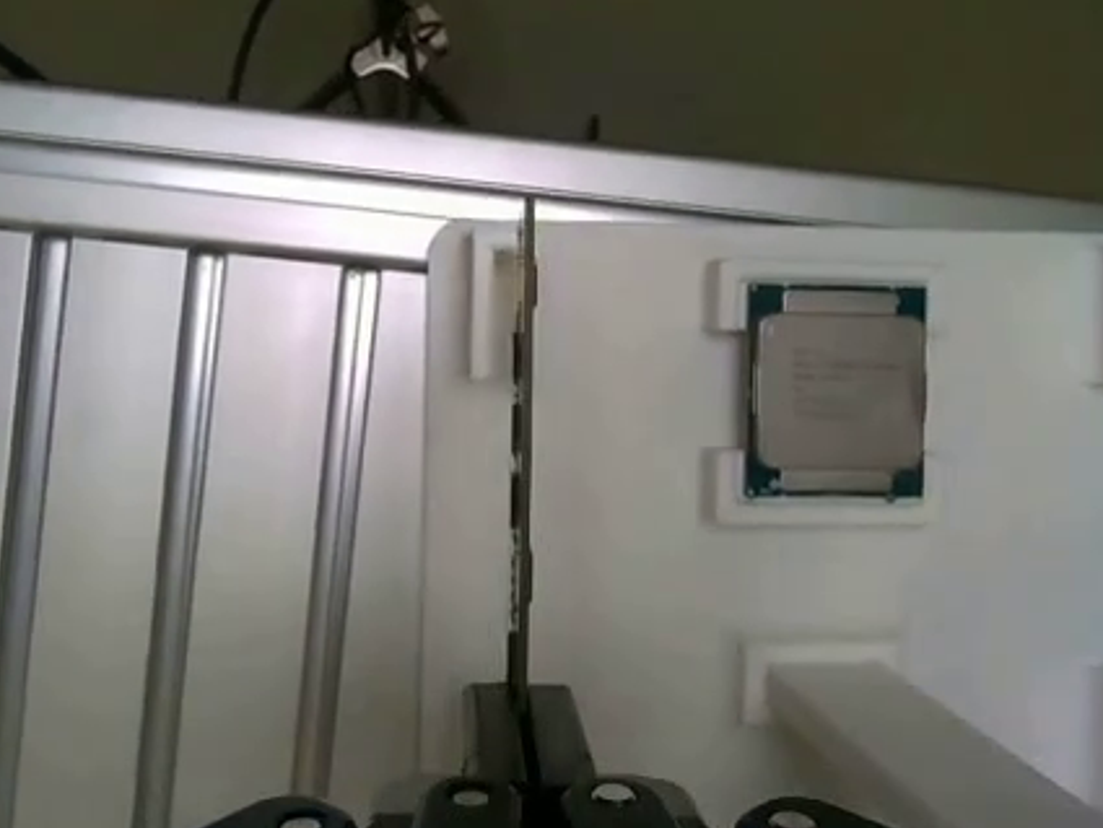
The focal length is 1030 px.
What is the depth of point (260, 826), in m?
0.098
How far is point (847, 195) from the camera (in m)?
0.267
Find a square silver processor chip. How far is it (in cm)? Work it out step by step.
Location: (836, 354)
Edges: (836, 490), (840, 288)
Size in pixels = sqrt((840 - 836)^2 + (490 - 288)^2) = 202 px
Physical size: about 4.9 cm
Distance from the camera = focal length * physical size / size in pixels = 1030 * 4.9 / 202 = 25.0 cm
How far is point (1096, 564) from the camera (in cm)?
26.1
